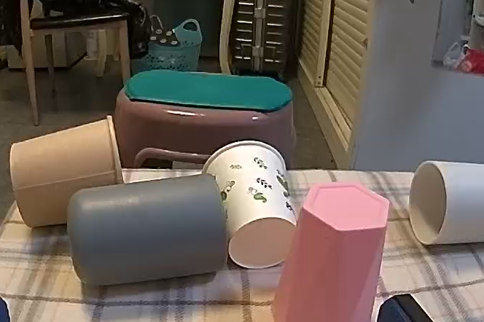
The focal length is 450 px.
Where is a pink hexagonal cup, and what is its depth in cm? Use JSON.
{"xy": [332, 268], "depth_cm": 23.0}
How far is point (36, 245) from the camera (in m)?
0.35
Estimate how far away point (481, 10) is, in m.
1.10
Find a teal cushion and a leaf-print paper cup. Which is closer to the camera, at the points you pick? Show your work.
Teal cushion: pixel (208, 90), depth ≈ 82.2 cm
Leaf-print paper cup: pixel (256, 202), depth ≈ 31.6 cm
Depths: 31.6 < 82.2
Closer: leaf-print paper cup
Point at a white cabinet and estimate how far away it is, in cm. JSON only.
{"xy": [442, 63], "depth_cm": 114.7}
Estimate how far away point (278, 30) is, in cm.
226.8
